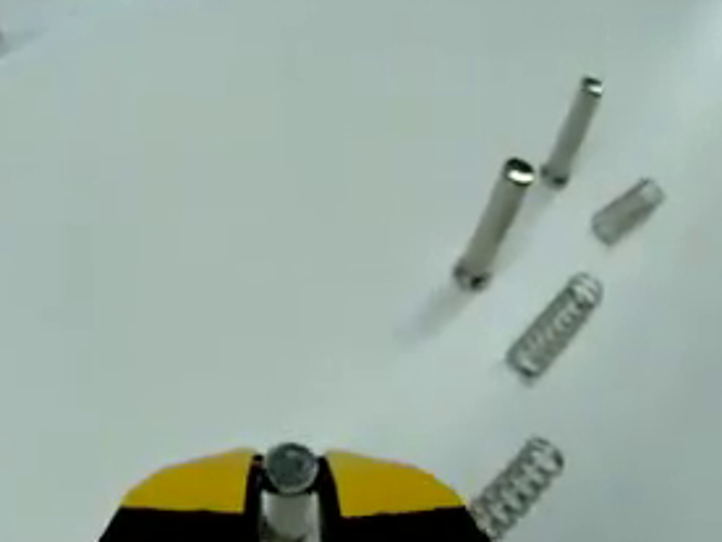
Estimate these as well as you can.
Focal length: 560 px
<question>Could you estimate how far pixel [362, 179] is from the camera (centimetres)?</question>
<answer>About 25.1 centimetres</answer>
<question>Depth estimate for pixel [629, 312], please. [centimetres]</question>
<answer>About 22.4 centimetres</answer>
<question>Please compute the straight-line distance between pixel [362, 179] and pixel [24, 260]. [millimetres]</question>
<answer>About 151 millimetres</answer>
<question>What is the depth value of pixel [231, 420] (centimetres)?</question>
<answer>About 17.2 centimetres</answer>
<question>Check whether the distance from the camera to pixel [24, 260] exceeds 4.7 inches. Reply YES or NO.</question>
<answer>YES</answer>
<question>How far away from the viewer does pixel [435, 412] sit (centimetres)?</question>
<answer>About 18.5 centimetres</answer>
